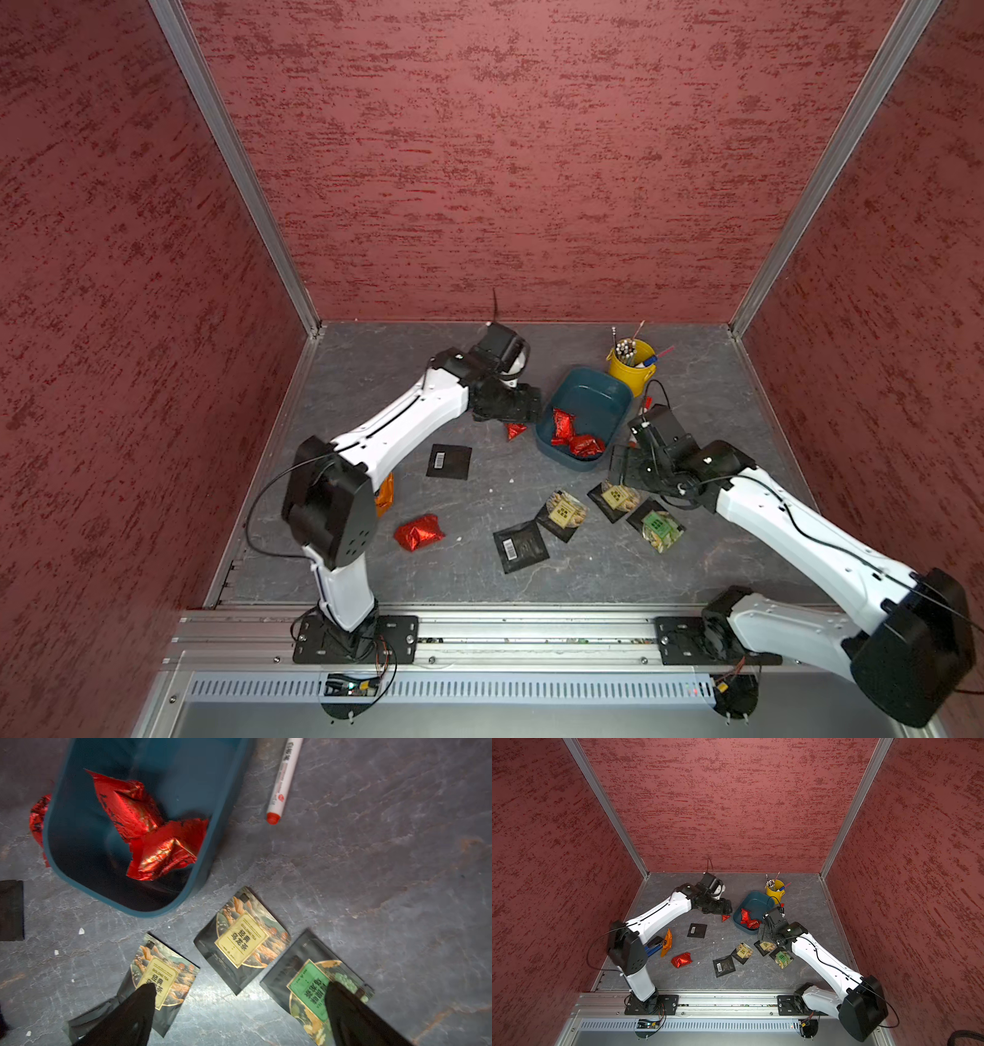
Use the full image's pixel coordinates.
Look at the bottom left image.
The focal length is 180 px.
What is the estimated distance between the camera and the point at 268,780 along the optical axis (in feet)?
0.697

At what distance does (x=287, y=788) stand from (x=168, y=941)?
21.4cm

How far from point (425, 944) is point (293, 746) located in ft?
0.770

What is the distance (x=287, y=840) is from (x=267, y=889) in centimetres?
5.7

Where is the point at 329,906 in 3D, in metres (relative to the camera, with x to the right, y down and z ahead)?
(0.090, 0.015, 0.205)

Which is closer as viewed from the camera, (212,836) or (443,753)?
(212,836)

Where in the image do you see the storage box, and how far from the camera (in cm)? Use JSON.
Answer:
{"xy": [177, 772], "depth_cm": 22.1}

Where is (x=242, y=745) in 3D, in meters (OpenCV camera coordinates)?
(-0.003, -0.112, 0.148)

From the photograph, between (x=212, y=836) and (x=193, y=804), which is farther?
(x=193, y=804)

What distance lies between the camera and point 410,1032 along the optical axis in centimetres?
19.7

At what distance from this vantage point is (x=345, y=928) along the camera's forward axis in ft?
0.668

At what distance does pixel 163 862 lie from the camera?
18.0 centimetres

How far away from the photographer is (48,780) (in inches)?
9.61

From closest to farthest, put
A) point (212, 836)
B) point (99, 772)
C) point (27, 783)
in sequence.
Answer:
point (212, 836) → point (99, 772) → point (27, 783)

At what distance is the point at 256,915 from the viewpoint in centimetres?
21.0

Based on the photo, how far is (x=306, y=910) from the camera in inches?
8.18

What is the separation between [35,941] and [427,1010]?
0.484 meters

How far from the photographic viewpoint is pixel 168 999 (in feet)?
0.724
